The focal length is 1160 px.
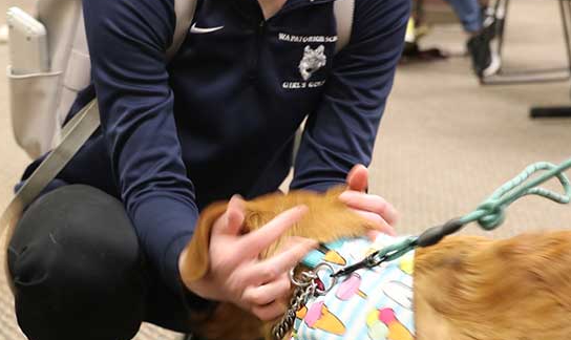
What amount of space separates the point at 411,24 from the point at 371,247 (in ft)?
17.6

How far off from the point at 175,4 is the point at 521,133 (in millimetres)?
3497

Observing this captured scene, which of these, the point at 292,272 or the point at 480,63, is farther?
the point at 480,63

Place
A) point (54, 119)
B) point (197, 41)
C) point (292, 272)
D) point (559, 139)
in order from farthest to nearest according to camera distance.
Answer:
1. point (559, 139)
2. point (54, 119)
3. point (197, 41)
4. point (292, 272)

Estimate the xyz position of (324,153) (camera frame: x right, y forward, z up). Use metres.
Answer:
(0.06, 1.82, 0.03)

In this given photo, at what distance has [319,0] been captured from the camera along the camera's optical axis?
1737 millimetres

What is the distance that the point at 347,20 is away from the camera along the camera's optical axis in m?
1.79

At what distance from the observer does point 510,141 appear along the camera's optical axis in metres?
4.84

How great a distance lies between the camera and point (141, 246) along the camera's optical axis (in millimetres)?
1685

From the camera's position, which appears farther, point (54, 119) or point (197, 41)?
point (54, 119)

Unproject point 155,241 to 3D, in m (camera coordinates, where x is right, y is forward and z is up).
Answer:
(-0.17, 1.53, -0.10)

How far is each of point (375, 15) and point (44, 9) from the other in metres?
0.61

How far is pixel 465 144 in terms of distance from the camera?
473 cm

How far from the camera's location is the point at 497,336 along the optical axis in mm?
1314

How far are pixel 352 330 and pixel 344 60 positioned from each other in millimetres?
609

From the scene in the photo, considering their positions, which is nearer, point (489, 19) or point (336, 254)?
point (336, 254)

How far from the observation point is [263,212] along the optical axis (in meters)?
1.45

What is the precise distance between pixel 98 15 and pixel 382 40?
46 cm

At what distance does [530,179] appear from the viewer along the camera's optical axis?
1.55m

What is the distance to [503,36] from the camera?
7361 millimetres

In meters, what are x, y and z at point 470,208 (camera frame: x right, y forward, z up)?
(0.58, 3.76, -0.12)

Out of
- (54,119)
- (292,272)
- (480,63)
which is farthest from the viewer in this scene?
(480,63)

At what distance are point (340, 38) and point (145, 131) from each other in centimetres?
36
